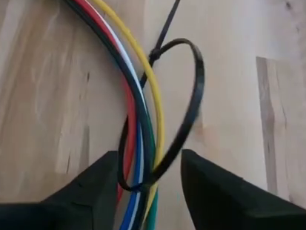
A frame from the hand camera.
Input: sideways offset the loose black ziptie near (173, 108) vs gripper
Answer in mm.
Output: right by 20 mm
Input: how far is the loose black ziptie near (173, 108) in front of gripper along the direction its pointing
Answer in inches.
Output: roughly 2.1 in
